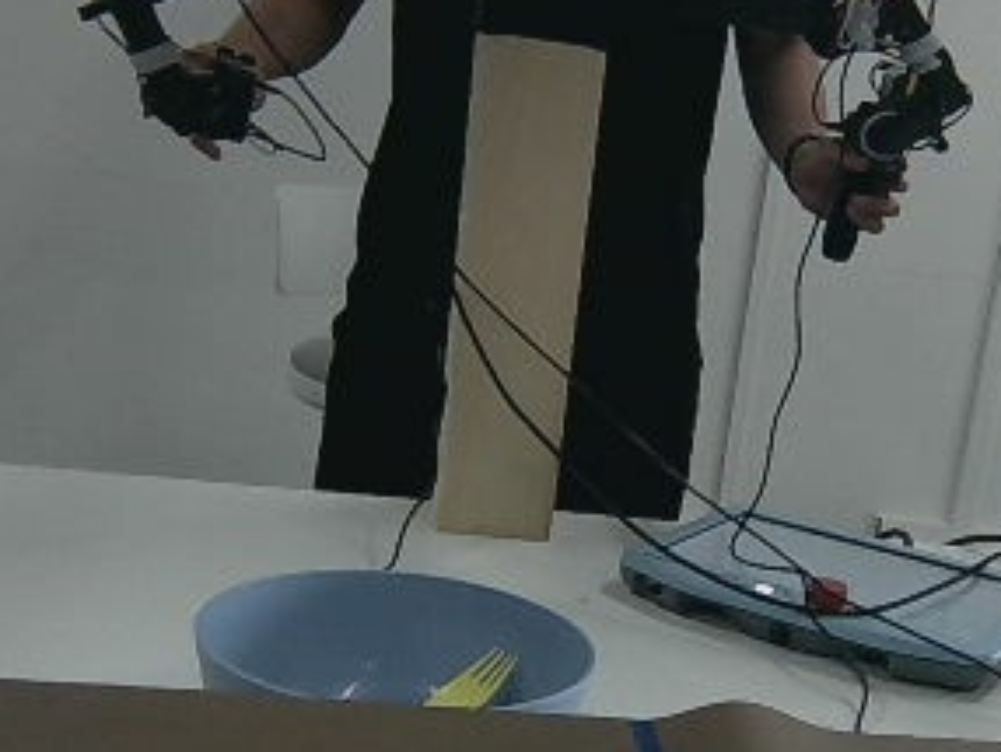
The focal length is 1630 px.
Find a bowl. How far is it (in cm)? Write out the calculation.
Position in the image: (362, 634)
Edge pixels: (197, 625), (591, 648)
Apparent size = √((591 − 197)² + (648 − 625)²) = 395 px
Physical size ≈ 19.4 cm
Depth = focal length × physical size ÷ apparent size = 1630 × 19.4 ÷ 395 = 80.1 cm
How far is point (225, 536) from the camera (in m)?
1.17
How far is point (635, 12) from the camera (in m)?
1.27
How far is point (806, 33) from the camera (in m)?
1.26
